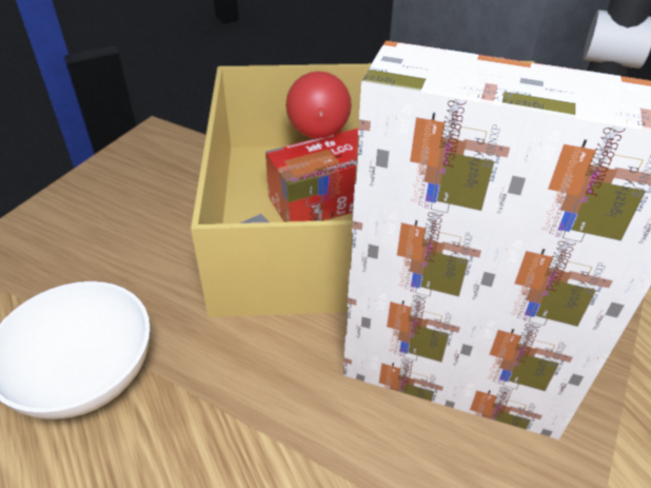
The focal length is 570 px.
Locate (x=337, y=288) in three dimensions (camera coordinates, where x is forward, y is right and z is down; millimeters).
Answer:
(558, 12, 43)

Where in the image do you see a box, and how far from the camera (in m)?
[314,177], 0.627 m

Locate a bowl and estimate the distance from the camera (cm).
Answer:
(67, 350), 54.0 cm

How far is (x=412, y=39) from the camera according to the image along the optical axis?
226.1cm

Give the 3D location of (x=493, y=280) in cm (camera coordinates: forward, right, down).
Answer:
(39.4, 11.4, 2.5)

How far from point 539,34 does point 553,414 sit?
152.8 centimetres

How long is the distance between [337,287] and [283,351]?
80 mm

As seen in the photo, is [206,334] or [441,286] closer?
[441,286]

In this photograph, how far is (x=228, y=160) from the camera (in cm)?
74.6

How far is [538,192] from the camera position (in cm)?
33.6

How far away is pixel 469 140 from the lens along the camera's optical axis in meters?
0.328

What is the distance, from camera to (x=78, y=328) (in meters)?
0.550

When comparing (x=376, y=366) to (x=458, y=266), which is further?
(x=376, y=366)

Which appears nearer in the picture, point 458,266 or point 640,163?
point 640,163

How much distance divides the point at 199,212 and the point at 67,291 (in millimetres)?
153

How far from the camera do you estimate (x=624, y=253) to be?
13.61 inches

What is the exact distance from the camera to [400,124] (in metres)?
0.336

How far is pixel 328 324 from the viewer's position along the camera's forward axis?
57.3 cm

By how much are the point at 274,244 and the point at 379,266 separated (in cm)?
12.7
